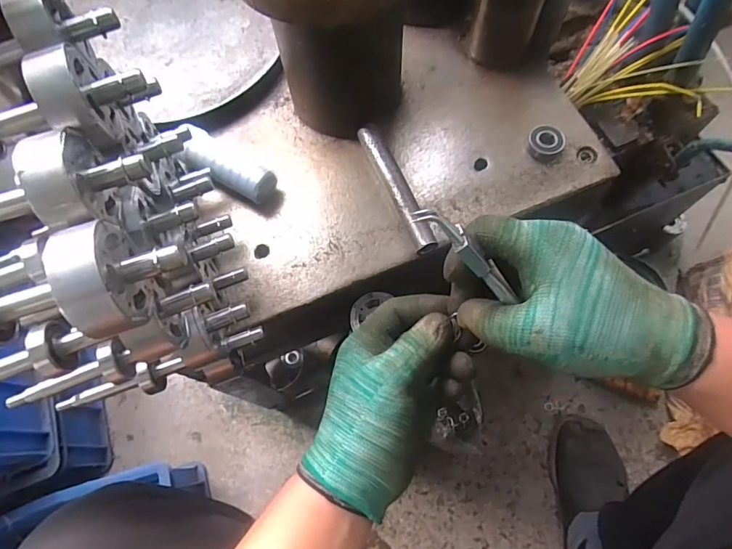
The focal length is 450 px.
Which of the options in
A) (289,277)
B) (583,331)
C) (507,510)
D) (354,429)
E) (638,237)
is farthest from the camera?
(638,237)

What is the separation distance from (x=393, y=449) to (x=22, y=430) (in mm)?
579

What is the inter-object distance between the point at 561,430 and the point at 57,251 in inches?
29.45

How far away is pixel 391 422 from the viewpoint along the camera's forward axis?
278 mm

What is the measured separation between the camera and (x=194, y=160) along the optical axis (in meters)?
0.42

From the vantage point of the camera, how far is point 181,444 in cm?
76.7

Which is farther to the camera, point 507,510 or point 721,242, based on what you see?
point 721,242

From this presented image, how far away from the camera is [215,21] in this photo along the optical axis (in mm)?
489

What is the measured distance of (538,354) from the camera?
254 millimetres

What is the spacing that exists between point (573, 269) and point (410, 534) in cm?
62.1

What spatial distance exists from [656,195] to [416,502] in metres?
0.59

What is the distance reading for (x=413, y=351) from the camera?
293mm

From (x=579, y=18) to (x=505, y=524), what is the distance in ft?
2.47

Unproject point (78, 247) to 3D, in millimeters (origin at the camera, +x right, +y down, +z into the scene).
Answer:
(-121, -11, 190)

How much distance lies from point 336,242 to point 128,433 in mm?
612

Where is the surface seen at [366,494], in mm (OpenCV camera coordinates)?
(0, 137, 280)

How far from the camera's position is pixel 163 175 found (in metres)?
0.33

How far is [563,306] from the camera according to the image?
0.814ft

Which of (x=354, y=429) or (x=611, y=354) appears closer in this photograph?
(x=611, y=354)

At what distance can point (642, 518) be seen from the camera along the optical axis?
0.56 m

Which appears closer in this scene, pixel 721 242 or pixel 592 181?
pixel 592 181

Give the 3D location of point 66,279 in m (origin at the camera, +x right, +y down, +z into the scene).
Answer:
(-0.123, 0.002, 0.185)

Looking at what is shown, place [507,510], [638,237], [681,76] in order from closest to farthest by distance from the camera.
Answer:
[681,76]
[507,510]
[638,237]
